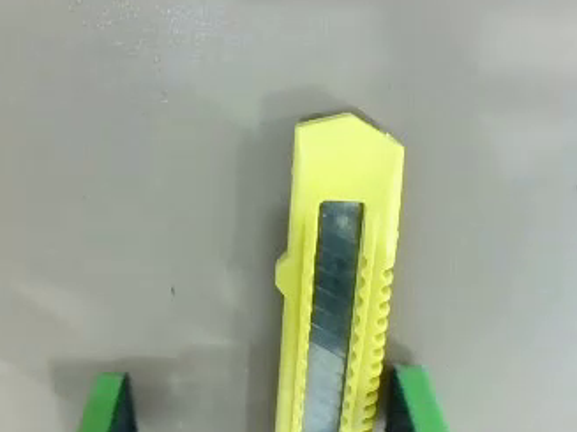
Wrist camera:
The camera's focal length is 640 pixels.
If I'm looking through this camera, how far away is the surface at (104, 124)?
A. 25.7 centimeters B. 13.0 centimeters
B
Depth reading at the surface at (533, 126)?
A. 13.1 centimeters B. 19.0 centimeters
A
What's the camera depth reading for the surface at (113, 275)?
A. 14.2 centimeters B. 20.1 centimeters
A
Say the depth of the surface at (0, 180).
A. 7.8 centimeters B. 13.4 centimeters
B
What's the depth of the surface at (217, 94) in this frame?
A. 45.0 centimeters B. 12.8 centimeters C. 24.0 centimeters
B
